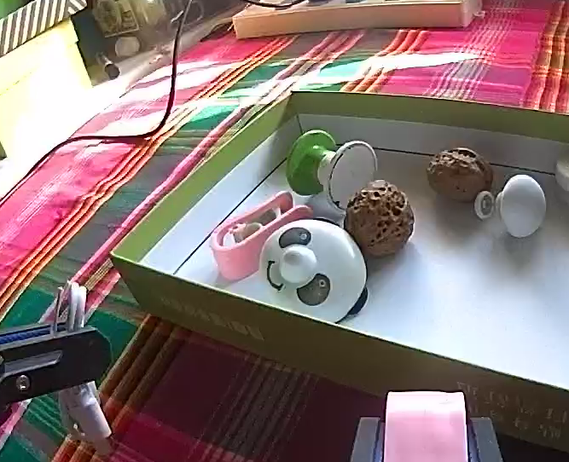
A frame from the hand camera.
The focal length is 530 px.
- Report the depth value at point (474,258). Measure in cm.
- Point (474,258) is at a depth of 20.4 centimetres.
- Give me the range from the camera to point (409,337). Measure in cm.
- Point (409,337) appears at a camera distance of 18.4 centimetres.
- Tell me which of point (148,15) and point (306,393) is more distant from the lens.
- Of point (148,15) and point (306,393), the one with the larger depth is point (148,15).
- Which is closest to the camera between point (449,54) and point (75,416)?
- Between point (75,416) and point (449,54), the nearer to the camera turns out to be point (75,416).
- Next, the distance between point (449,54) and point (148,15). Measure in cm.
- The real-world distance between point (449,54) and point (148,15) is approximately 41.4 centimetres.
